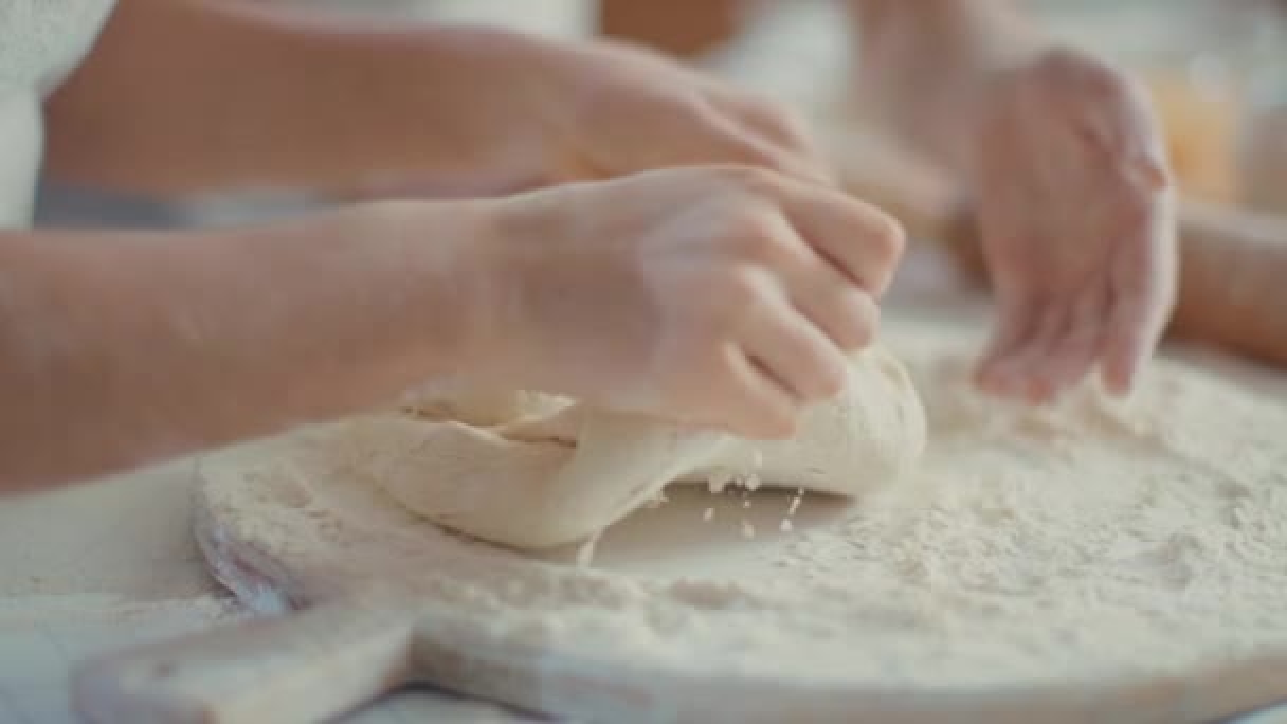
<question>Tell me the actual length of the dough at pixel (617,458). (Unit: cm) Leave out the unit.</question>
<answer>15.5</answer>
